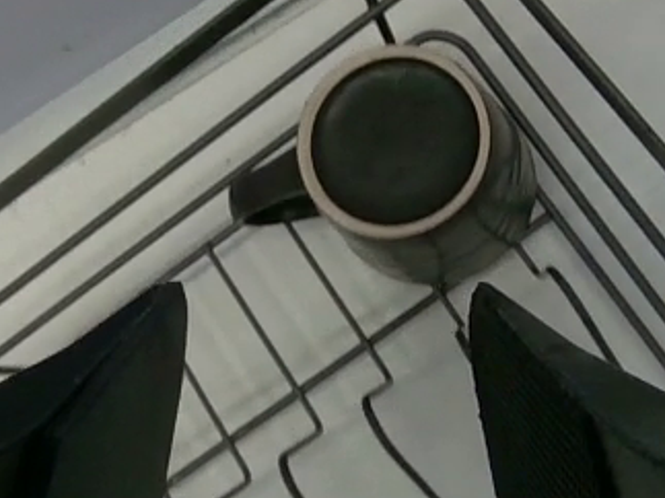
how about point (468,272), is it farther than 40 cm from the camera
No
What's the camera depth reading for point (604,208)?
Approx. 28.4 cm
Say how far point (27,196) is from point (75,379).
Approx. 26.9 cm
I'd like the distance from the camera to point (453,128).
Approx. 20.1 cm
